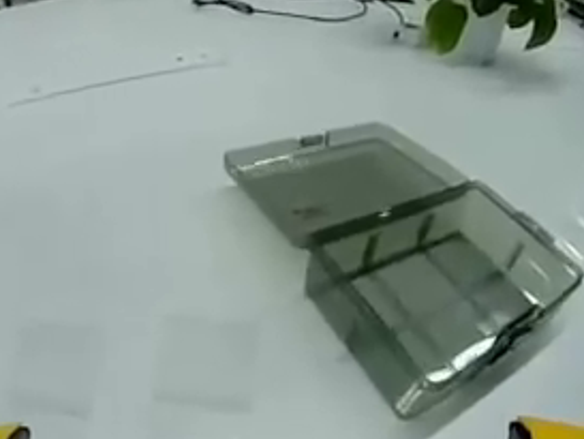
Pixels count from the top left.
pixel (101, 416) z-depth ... 204 millimetres
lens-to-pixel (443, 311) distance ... 286 millimetres
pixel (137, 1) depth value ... 831 millimetres
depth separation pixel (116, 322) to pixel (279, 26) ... 482 millimetres
